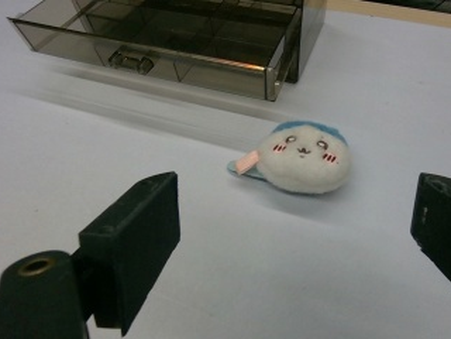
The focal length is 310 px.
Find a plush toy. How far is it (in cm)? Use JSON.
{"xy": [307, 157], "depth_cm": 19.2}
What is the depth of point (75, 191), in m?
0.216
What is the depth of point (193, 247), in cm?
18.9
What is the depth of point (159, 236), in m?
0.084
